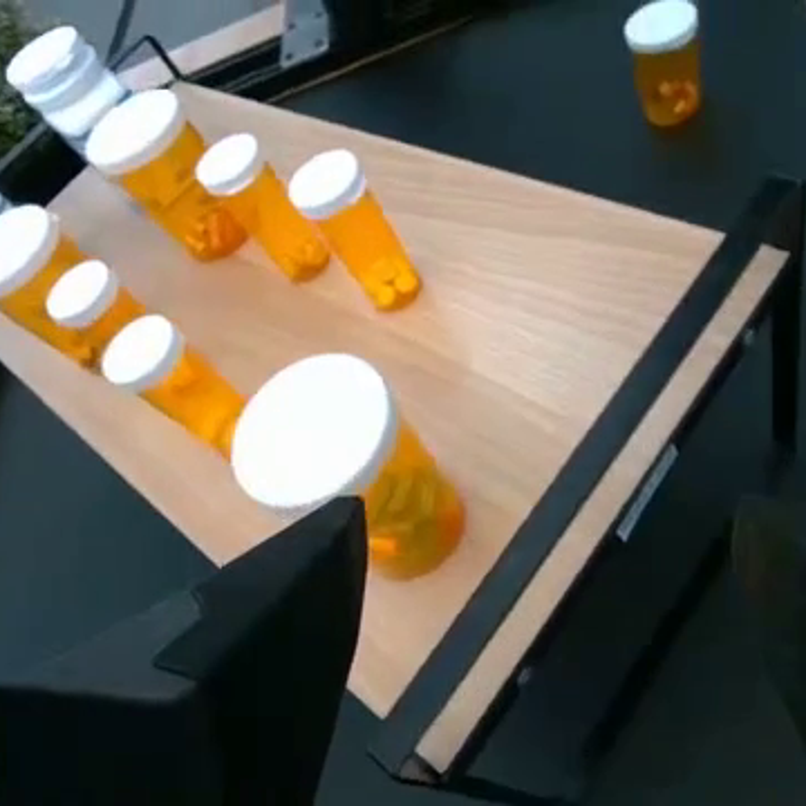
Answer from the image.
**Printing this photo line by line beginning at the top, would the small orange bottle seen at 236,175 start printing earlier than the orange medicine bottle seen at 325,444?**
Yes.

**If a lamp at the camera lit two equally pale objects, which would get more light, the orange medicine bottle seen at 325,444 or the small orange bottle seen at 236,175?**
The orange medicine bottle.

**If the gripper swept sideways toward the small orange bottle seen at 236,175, which of its sides, left or right, would the gripper reach first, as seen from the camera?**
Right.

**After a pan to centre the small orange bottle seen at 236,175 that stops halfway, on which side of centre does the small orange bottle seen at 236,175 remain, right or left?**
Left.

